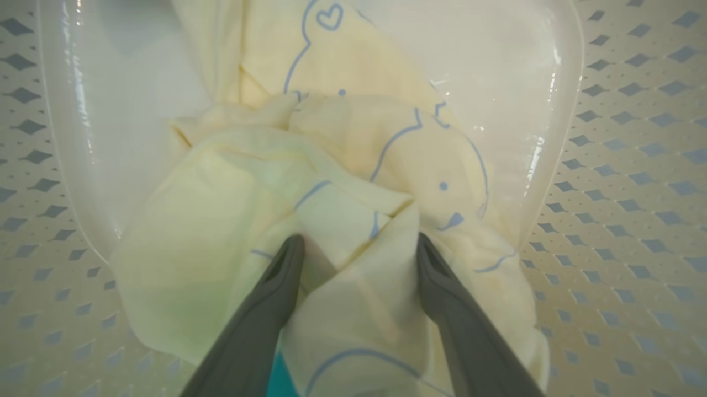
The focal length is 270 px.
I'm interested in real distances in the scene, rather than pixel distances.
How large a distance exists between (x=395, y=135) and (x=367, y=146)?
0.01 meters

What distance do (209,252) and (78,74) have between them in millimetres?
97

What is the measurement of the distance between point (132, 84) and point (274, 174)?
79mm

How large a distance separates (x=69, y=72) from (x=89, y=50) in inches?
0.53

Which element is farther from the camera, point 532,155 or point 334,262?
point 532,155

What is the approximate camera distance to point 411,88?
0.383 ft

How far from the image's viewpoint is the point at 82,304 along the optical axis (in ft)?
0.39

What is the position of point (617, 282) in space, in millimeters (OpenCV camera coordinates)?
(121, 33, 118)

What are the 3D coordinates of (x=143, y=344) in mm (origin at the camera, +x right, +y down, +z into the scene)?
(-98, 62, 120)

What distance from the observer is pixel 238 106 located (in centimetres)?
11.4

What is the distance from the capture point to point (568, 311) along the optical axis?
0.13 m

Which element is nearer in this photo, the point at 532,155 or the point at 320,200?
the point at 320,200

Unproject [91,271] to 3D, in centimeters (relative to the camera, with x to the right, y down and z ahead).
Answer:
(-13.0, 3.0, 12.8)

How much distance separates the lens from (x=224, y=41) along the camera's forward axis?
9.7 cm

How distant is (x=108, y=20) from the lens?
10.3 cm

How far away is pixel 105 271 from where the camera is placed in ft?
0.43

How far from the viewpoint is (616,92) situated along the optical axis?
0.396 ft

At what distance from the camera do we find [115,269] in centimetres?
11.6

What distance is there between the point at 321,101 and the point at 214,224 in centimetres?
7.0

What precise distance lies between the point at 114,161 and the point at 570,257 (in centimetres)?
23.5

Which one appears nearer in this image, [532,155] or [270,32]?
[270,32]
